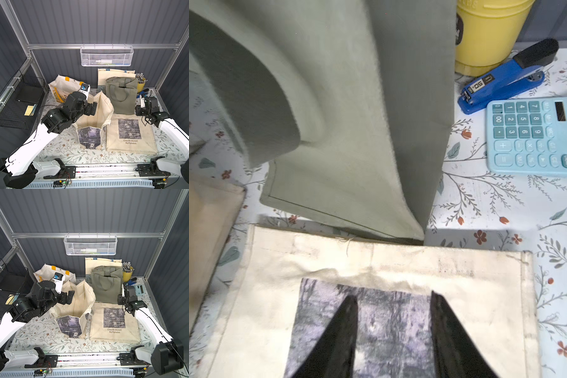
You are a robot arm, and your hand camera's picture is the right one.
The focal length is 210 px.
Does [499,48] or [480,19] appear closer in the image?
[480,19]

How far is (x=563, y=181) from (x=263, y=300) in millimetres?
434

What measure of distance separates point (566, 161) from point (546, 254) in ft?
0.401

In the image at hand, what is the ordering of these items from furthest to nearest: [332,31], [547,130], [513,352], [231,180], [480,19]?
[231,180] → [547,130] → [480,19] → [513,352] → [332,31]

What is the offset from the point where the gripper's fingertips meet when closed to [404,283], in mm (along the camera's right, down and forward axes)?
(25, 61, 169)

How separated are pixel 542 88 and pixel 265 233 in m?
0.492

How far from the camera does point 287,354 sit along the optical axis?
265mm

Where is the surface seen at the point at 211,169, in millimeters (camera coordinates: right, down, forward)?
(-272, -30, 376)

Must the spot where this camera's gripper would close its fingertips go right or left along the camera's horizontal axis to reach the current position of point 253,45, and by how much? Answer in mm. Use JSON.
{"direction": "left", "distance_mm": 67}

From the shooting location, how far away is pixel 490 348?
8.70 inches

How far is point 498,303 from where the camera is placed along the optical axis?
22.9 centimetres

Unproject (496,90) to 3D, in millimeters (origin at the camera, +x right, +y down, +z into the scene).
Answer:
(192, -148, 322)

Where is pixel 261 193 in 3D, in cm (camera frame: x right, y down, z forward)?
(-17.7, 0.6, 34.5)

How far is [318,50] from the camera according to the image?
9.5 centimetres

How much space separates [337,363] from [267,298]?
27.5 cm

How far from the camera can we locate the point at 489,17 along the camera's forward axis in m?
0.252

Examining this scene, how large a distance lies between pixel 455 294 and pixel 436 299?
0.184 meters

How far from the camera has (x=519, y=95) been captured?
13.33 inches

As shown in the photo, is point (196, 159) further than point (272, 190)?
Yes

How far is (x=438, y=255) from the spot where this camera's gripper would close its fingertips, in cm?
17.1

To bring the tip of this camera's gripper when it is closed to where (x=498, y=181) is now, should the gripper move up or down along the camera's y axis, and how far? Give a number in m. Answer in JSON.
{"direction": "up", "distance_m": 0.060}

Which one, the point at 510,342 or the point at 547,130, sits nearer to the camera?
the point at 510,342

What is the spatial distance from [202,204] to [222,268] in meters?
0.089

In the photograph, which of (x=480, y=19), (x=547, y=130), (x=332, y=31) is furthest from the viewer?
(x=547, y=130)

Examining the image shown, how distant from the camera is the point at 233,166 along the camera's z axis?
1.223 ft

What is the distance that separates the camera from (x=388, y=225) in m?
0.284

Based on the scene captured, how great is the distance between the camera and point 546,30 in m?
0.364
